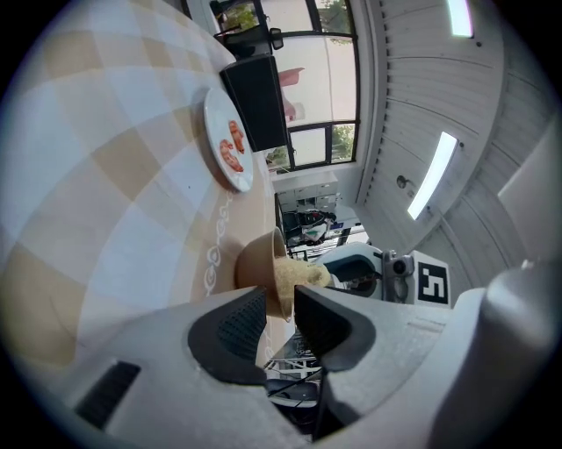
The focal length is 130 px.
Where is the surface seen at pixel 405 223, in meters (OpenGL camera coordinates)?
(2.437, -0.025, -2.049)

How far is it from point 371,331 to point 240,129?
290mm

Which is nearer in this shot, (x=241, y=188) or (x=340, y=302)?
(x=340, y=302)

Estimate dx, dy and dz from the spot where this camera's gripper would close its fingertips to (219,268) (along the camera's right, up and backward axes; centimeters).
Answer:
(-6.5, 1.0, -0.2)

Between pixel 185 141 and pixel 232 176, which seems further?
pixel 232 176

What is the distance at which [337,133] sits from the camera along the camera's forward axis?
2.472 metres

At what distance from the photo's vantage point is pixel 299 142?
260.7 cm

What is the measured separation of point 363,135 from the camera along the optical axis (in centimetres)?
232.3

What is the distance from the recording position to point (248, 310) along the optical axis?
8.1 centimetres

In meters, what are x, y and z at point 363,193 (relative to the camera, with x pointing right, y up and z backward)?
(2.284, 0.788, -3.274)

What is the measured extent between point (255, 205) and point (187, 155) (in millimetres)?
184

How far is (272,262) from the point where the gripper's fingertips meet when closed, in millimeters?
24

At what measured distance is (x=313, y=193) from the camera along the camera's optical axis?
2.746 m

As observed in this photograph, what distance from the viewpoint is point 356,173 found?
9.608 feet

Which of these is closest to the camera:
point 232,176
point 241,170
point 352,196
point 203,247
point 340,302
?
point 340,302

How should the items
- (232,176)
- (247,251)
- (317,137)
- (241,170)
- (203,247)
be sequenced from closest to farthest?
(203,247) → (247,251) → (232,176) → (241,170) → (317,137)

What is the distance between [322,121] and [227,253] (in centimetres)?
315.6

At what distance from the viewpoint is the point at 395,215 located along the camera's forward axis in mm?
2312

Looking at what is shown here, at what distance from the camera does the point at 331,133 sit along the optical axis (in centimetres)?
247.0

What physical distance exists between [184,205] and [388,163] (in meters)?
3.322

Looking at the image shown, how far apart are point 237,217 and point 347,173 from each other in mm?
3422

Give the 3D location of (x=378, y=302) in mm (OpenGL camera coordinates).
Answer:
(60, -50, -63)

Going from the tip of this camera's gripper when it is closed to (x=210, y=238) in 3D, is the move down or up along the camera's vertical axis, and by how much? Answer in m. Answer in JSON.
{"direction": "up", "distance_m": 0.038}

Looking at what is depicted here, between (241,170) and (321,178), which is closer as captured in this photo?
(241,170)

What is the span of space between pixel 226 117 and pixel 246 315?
0.244 m

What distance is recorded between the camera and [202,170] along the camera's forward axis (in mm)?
109

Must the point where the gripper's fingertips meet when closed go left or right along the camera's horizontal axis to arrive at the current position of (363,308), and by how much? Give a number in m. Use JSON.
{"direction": "right", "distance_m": 0.041}
